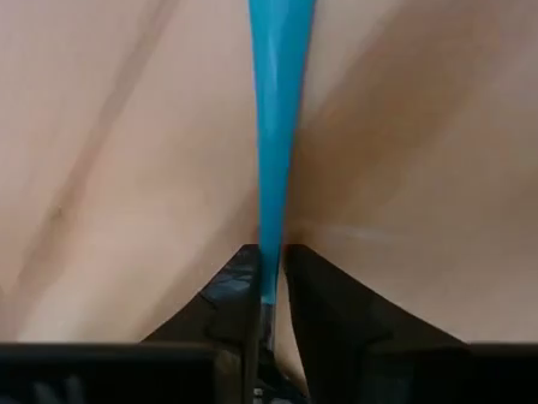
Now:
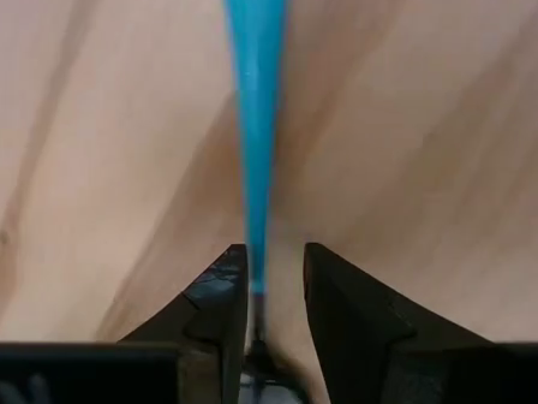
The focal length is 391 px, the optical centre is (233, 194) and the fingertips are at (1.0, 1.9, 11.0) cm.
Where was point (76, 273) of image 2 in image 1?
[127, 258]
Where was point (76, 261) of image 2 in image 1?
[129, 246]
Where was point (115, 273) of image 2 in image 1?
[168, 263]
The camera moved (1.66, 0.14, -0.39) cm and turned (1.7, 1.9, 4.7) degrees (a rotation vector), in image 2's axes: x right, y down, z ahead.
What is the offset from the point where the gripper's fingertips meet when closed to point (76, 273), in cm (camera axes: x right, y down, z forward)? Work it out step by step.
Match in image 1: (127, 258)
Lens distortion: small
Corrected for the turn = (127, 258) rotated by (-1.7, -1.9, -4.7) degrees = (119, 280)
Shift in x = 119 - 76 = 43 px
Pixels from centre = 119 - 233 = -114 px
Depth = (focal length · move right - pixels from centre · move ahead) / shift = (391 · 1.66 - (-114) · (-0.39)) / 43 = (649.06 - 44.46) / 43 = 604.6 / 43 = 14.1 cm
Right of the camera = (x - centre x) · depth / focal length = (76 - 233) · 14.1 / 391 = -5.7 cm
Down from the camera = (y - centre y) · depth / focal length = (273 - 194) · 14.1 / 391 = 2.8 cm
From the fingertips = (right, down, depth) - fingertips = (-5.7, 2.8, 14.1) - (1.0, 1.9, 11.0) = (-6.7, 0.9, 3.1) cm
Would the fingertips close on that exact spot? no
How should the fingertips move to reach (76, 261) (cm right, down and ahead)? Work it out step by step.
Match in image 1: (129, 246)
Lens distortion: small
Corrected for the turn = (129, 246) rotated by (-1.7, -1.9, -4.7) degrees = (120, 267)
Shift in x = 120 - 76 = 44 px
Pixels from centre = 120 - 233 = -113 px
Depth = (focal length · move right - pixels from centre · move ahead) / shift = (391 · 1.66 - (-113) · (-0.39)) / 44 = (649.06 - 44.07) / 44 = 604.99 / 44 = 13.7 cm
Right of the camera = (x - centre x) · depth / focal length = (76 - 233) · 13.7 / 391 = -5.5 cm
Down from the camera = (y - centre y) · depth / focal length = (261 - 194) · 13.7 / 391 = 2.3 cm
From the fingertips = (right, down, depth) - fingertips = (-5.5, 2.3, 13.7) - (1.0, 1.9, 11.0) = (-6.5, 0.4, 2.7) cm
Would the fingertips close on that exact spot? no
